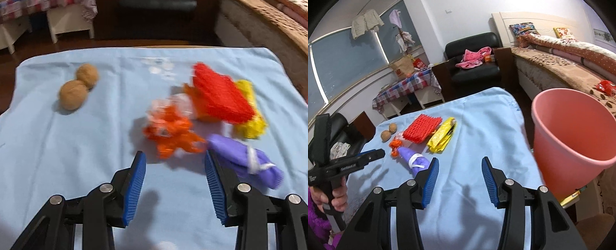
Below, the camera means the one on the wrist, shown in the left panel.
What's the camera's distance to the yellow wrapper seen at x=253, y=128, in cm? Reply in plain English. The depth of the yellow wrapper seen at x=253, y=128 is 18.7 cm.
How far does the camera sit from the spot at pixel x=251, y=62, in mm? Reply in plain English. The spot at pixel x=251, y=62 sits 284 mm from the camera.
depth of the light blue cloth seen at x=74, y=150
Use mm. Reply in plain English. Measured from the camera, the light blue cloth seen at x=74, y=150 is 180 mm away.
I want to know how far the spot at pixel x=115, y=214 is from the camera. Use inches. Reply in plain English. The depth of the spot at pixel x=115, y=214 is 2.7 in.
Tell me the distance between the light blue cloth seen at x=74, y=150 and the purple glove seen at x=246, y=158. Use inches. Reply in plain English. The light blue cloth seen at x=74, y=150 and the purple glove seen at x=246, y=158 sit about 7.1 in from each other.
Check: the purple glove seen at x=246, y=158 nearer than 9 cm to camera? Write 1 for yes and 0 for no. 0
